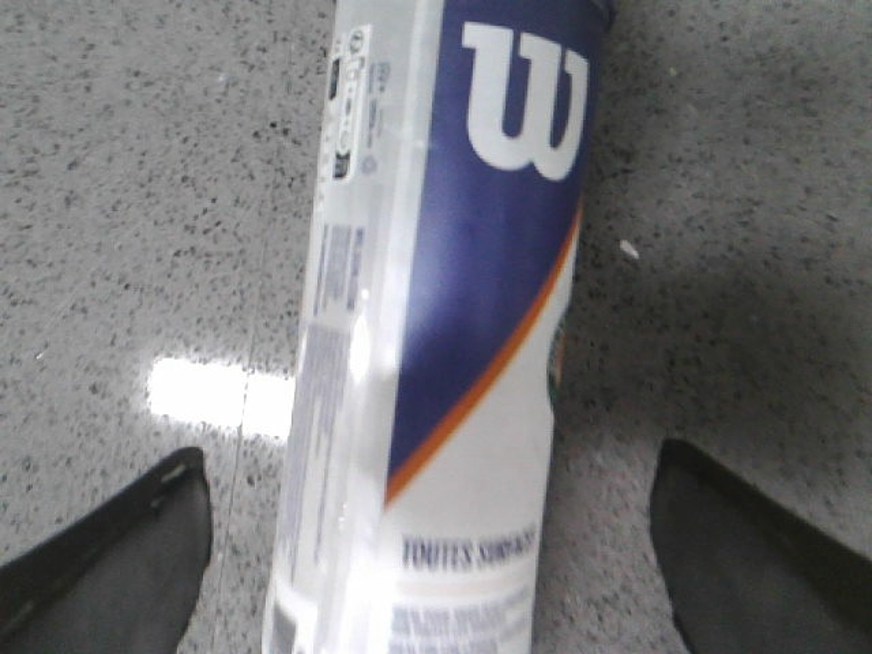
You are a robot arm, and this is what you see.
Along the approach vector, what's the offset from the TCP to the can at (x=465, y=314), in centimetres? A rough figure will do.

5

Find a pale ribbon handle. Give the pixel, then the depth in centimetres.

no pale ribbon handle in view

